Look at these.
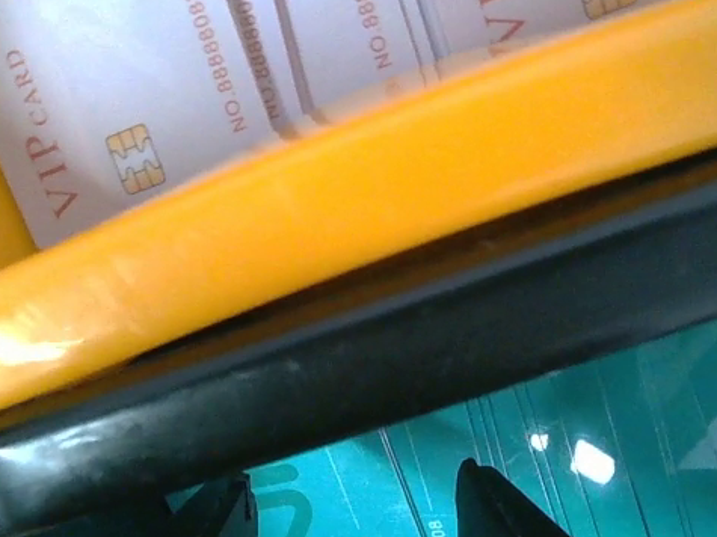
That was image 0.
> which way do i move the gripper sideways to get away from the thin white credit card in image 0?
Right.
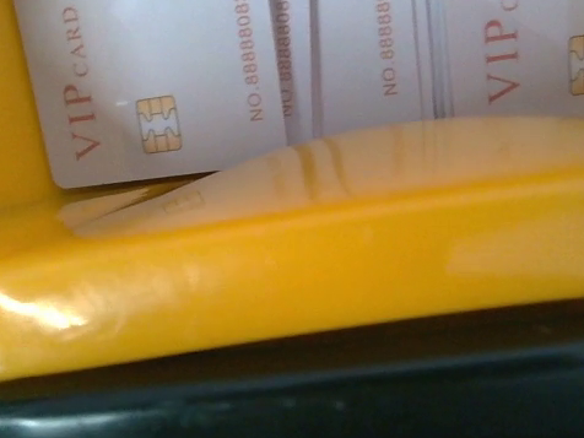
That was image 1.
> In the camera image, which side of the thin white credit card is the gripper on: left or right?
Right.
